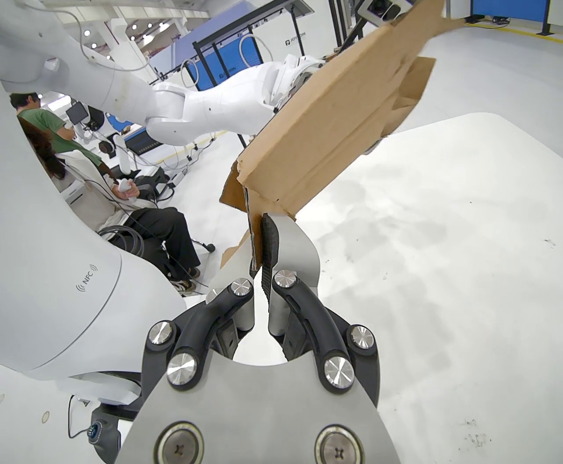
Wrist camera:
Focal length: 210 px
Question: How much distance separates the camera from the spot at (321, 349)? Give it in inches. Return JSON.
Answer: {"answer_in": 2.4}

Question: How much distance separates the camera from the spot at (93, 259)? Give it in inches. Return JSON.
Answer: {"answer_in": 11.1}

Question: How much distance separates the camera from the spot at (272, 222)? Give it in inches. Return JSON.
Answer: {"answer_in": 4.4}

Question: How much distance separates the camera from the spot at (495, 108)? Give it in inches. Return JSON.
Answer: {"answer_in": 54.7}

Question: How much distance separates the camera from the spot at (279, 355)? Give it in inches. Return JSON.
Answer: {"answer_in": 11.6}

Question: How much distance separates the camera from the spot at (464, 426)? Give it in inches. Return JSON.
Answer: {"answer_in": 6.9}

